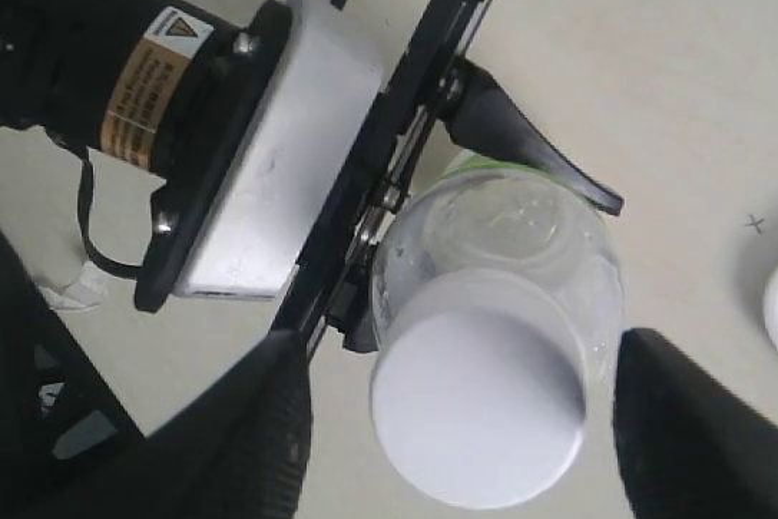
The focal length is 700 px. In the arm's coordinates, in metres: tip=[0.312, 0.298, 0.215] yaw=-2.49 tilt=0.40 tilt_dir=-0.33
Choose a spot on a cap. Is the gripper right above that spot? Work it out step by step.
Cap: at (476, 409)
Spot straight below the gripper: (471, 375)
Error right in the image ≈ 0.001 m
Error up in the image ≈ -0.006 m
Image right, in the arm's axes = (cos(yaw), sin(yaw)) = (cos(-2.49), sin(-2.49)) = (-0.795, -0.606)
Image up, in the arm's axes = (-sin(yaw), cos(yaw)) = (0.606, -0.795)
Move = error right * image right + error up * image up = 0.001 * (-0.795, -0.606) + (-0.006) * (0.606, -0.795) = (-0.004, 0.004) m
New position = tip + move = (0.312, 0.298) + (-0.004, 0.004) = (0.308, 0.302) m
Distance to move = sqrt((-0.004)^2 + 0.004^2) = 0.006 m
Lined up (within 0.02 m)? 0.006 < 0.02, so yes
